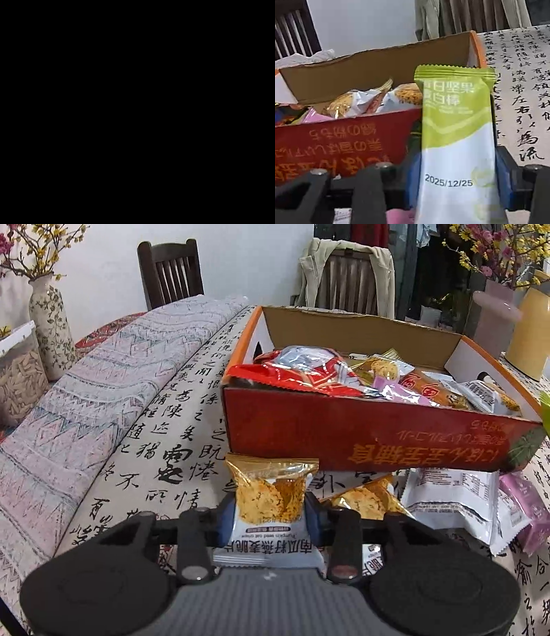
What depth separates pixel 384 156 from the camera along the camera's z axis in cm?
23.4

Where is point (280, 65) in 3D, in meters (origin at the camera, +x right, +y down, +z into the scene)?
(-0.343, -0.108, 0.716)

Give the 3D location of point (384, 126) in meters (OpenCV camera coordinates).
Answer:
(-0.021, 0.010, 0.221)

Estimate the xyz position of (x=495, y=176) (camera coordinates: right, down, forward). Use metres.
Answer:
(0.034, 0.027, 0.119)

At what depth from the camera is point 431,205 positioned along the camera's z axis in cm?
11.4

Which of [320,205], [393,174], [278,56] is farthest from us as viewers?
[278,56]

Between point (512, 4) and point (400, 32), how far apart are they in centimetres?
87.8

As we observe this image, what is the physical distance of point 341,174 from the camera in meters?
0.250

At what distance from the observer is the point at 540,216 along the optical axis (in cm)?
6.6

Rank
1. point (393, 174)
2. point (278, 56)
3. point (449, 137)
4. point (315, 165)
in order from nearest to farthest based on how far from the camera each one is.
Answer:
point (393, 174) < point (449, 137) < point (315, 165) < point (278, 56)

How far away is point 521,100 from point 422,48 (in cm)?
15.9

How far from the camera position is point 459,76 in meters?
0.168

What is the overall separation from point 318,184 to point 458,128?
0.073 metres

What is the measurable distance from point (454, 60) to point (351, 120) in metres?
0.234

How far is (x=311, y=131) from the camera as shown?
9.12 inches

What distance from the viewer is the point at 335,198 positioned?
9.3 centimetres

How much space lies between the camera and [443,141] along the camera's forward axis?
5.27 inches

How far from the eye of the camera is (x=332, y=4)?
5.045ft

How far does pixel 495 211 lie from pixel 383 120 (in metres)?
0.126

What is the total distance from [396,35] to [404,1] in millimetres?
234

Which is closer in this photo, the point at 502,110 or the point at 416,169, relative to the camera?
the point at 416,169

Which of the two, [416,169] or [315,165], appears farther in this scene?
[315,165]
